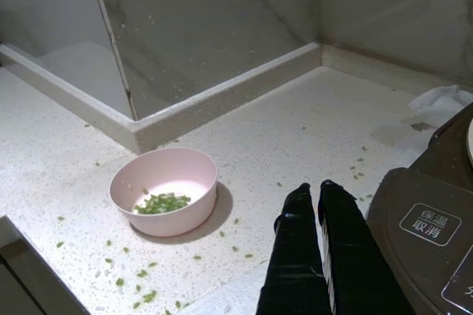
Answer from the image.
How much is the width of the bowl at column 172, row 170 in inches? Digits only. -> 4.8
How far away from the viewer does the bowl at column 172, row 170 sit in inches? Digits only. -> 18.9
